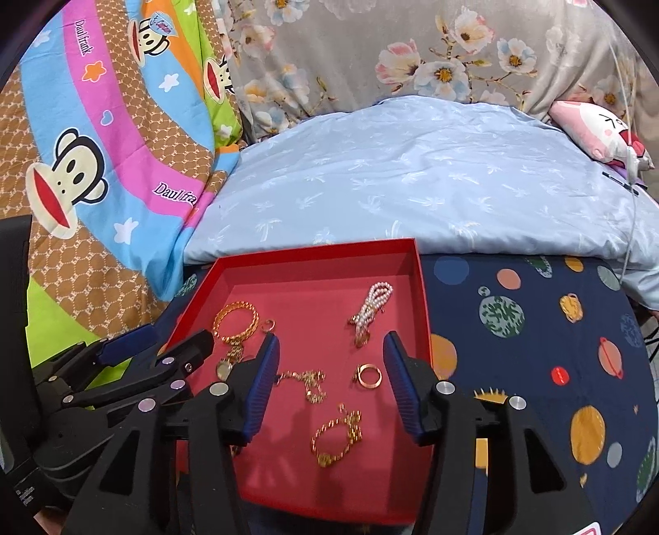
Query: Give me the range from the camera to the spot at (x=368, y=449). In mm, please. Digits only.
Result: 157
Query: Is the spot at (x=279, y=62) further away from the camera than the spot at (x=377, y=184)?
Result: yes
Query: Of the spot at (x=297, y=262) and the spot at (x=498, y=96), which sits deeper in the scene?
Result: spot at (x=498, y=96)
